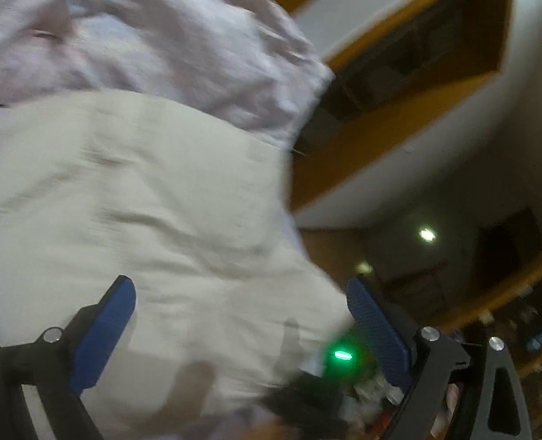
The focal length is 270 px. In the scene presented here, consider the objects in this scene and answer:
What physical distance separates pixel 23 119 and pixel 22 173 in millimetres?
56

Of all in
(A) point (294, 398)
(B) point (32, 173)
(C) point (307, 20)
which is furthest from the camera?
(C) point (307, 20)

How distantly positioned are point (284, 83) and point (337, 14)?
0.868ft

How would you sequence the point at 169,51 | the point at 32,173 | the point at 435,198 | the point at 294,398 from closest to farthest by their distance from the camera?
the point at 32,173 < the point at 294,398 < the point at 169,51 < the point at 435,198

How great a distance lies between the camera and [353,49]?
624 mm

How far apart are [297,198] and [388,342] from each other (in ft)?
5.041

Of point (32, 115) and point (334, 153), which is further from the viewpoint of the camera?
point (334, 153)

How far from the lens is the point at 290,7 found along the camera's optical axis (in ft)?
1.539

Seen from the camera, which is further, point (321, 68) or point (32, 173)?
point (321, 68)

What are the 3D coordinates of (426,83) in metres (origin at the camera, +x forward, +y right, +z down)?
(1.216, 0.917, -0.754)

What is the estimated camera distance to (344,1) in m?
0.479

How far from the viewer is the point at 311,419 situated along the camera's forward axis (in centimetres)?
19.8

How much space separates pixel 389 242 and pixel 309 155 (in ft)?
5.501

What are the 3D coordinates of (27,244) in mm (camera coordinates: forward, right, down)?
(136, -174, 21)

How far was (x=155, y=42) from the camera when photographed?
31.9cm

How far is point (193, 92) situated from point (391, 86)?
143.5 centimetres

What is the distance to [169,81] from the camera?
37.2 cm

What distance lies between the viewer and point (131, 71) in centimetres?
31.8

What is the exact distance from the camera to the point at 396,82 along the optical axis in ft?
4.463

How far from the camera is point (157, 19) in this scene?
29.3cm

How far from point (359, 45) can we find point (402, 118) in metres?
0.836

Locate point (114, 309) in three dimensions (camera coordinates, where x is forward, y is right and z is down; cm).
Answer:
(8.8, -5.9, 3.6)

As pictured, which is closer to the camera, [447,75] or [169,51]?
[169,51]
